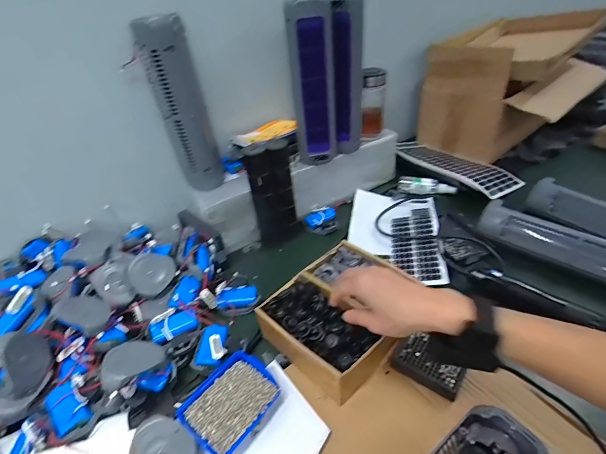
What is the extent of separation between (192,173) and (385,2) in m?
0.71

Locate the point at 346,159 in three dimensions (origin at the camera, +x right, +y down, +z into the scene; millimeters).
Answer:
(105, -161, 790)

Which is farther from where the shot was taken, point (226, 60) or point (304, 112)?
point (226, 60)

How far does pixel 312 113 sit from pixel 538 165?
2.274 ft

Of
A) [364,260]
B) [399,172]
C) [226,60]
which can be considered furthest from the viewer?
[226,60]

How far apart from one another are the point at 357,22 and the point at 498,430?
2.125 feet

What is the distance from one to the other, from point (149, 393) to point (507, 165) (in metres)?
1.05

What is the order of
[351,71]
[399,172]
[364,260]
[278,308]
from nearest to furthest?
[278,308]
[364,260]
[351,71]
[399,172]

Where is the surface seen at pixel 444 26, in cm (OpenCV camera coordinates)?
(33.0, -46.9, 77.6)

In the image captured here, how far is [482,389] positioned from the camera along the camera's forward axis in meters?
0.43

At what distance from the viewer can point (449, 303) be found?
330 millimetres

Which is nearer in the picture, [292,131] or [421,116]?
[292,131]

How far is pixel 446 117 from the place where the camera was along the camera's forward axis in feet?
2.86

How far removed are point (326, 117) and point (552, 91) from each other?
54.3 centimetres

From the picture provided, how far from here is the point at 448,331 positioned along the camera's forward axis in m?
0.33

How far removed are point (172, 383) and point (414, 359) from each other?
1.103 feet

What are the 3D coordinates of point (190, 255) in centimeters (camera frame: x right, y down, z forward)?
(-20.5, 5.2, 60.1)

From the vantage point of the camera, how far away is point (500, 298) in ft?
1.74

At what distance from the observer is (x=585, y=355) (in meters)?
0.28

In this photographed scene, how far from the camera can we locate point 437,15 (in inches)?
30.20

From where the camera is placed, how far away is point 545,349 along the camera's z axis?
297mm

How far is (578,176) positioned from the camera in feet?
3.37

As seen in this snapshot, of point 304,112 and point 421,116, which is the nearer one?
point 304,112
